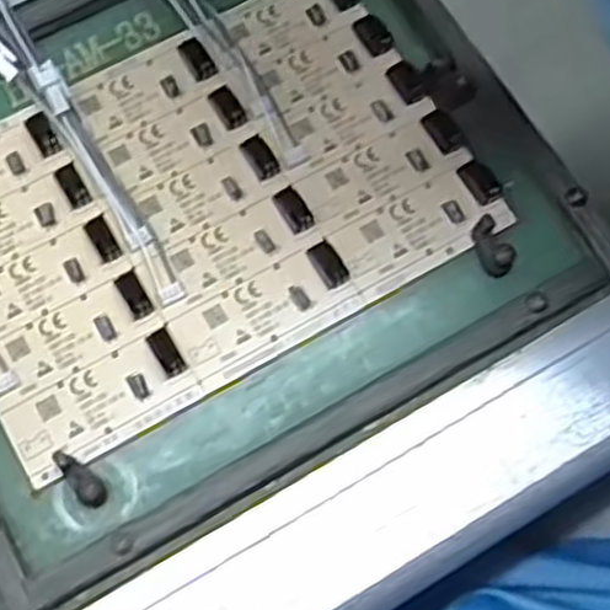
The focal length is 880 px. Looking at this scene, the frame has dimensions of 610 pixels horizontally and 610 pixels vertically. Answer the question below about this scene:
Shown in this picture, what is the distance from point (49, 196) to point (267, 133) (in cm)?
8.3

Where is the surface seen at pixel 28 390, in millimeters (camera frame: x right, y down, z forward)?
(-94, 29, 293)

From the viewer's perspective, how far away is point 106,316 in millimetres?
302

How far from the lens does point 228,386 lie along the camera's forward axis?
11.79 inches

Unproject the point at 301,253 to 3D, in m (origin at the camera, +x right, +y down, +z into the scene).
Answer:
(-0.001, -0.018, 0.314)

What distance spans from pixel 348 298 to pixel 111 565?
120 millimetres

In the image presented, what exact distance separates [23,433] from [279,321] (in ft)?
0.313

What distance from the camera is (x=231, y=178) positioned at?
32.1cm

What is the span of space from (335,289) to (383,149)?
0.193 ft

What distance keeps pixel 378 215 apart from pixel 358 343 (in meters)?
0.049

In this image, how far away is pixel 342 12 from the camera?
0.346 metres

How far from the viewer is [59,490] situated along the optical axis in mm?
285

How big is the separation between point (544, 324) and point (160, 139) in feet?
0.501

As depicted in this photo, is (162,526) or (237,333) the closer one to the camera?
(162,526)

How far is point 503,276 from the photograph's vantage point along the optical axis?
0.316 metres

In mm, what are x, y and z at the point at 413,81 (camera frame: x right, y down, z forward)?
(41, -85, 337)

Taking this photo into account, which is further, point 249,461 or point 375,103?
point 375,103

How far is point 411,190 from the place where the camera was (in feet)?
1.071

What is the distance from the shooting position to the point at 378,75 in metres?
0.338

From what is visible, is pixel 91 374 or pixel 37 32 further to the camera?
pixel 37 32

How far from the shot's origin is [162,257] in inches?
12.19
